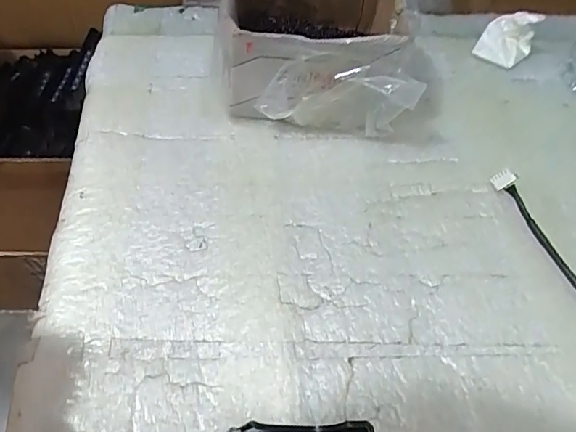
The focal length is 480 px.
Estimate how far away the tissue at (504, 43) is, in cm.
40.9
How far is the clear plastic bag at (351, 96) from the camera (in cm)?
33.5
